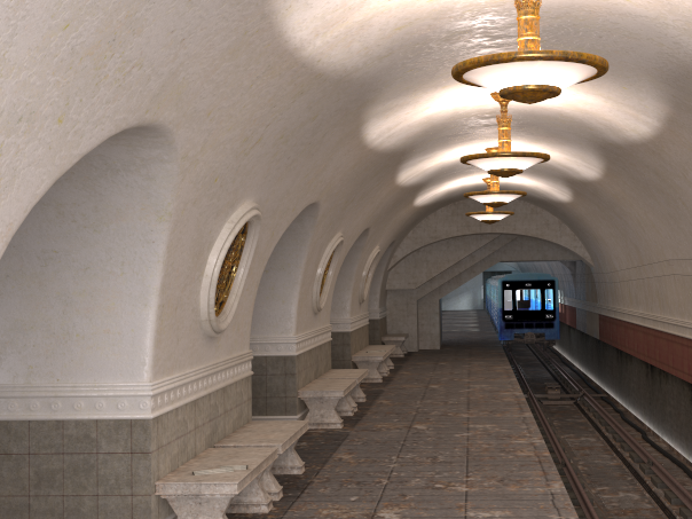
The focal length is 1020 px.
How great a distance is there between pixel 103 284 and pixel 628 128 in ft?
22.2

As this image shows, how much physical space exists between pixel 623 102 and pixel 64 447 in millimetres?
6519

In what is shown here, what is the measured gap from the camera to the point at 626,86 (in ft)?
32.1

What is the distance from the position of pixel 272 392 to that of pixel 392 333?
13.8 meters

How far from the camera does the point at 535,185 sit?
825 inches

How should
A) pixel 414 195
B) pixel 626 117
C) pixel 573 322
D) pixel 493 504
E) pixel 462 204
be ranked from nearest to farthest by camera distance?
pixel 493 504 < pixel 626 117 < pixel 414 195 < pixel 462 204 < pixel 573 322

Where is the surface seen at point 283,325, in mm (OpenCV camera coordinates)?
(-811, 868, 13392)

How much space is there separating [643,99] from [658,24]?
2514 millimetres

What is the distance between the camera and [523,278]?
36066 millimetres

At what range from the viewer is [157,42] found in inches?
203

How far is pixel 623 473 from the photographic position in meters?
15.6

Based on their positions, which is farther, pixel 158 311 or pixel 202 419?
pixel 202 419

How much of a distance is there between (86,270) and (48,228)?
0.40m

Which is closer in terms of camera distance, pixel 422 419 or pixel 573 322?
pixel 422 419

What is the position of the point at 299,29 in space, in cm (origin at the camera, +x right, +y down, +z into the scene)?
(-30, -147, 651)

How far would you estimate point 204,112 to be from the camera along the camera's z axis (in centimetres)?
649

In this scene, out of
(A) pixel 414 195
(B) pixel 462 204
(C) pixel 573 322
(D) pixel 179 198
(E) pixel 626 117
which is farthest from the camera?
(C) pixel 573 322

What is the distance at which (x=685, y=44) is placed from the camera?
7727 millimetres

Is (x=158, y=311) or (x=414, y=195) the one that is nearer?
(x=158, y=311)

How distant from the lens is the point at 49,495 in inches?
295

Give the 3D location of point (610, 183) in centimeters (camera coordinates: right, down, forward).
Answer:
(418, -120, 1585)

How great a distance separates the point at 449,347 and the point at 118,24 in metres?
24.5

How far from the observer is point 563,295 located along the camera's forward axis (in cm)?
3599
